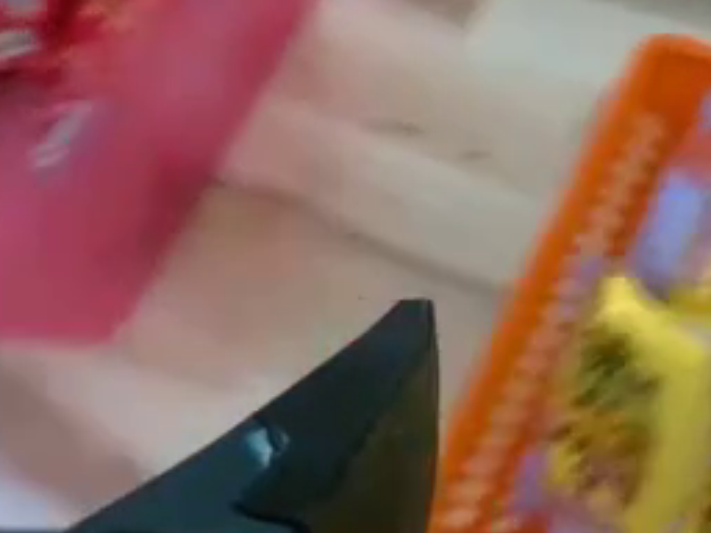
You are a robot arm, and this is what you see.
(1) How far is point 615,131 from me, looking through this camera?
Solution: 21.9 cm
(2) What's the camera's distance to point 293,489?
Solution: 6.6 cm
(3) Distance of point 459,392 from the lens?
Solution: 27.9 cm
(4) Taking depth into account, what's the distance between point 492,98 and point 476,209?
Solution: 4.0 cm
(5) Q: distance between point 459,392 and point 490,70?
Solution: 11.0 cm
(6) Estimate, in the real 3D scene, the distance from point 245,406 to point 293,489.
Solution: 25.3 cm
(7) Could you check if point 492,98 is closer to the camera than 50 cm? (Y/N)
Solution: Y
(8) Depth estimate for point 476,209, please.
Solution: 29.3 cm
